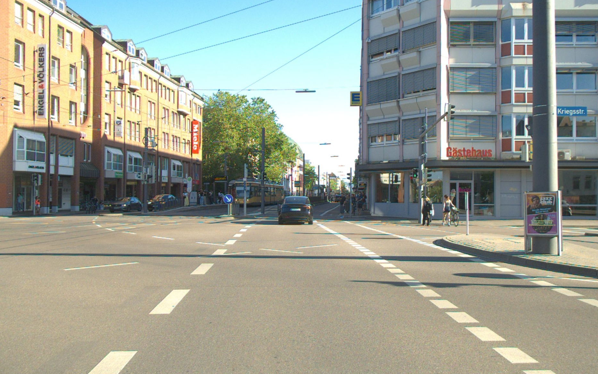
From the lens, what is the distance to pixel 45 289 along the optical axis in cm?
828

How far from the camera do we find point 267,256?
12434mm

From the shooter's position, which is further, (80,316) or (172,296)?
(172,296)

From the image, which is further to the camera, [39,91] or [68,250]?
[39,91]

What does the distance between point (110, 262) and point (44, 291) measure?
3440 millimetres

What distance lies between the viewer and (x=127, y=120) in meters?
60.6

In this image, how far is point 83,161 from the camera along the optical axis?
52.8 meters

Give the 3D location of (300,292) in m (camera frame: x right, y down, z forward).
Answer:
(0.02, 1.49, 7.72)

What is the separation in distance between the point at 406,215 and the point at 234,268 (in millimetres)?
27908

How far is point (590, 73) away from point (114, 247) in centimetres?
3192

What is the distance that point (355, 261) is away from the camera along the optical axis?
440 inches

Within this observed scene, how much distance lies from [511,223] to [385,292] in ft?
94.2

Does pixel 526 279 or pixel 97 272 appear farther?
pixel 97 272

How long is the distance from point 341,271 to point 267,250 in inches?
169

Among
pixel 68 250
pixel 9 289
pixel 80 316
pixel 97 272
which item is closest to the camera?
pixel 80 316

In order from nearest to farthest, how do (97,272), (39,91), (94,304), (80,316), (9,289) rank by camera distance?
(80,316), (94,304), (9,289), (97,272), (39,91)

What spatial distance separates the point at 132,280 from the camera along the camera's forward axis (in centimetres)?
892

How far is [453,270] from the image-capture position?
32.4ft

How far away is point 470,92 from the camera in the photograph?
34.2 metres

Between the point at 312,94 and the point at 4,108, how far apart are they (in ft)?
78.0

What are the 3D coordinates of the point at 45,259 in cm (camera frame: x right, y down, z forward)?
(-591, 162, 1225)

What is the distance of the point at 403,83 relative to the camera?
119 ft

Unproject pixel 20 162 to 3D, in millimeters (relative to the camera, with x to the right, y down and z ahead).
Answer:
(-21829, -1829, 41171)
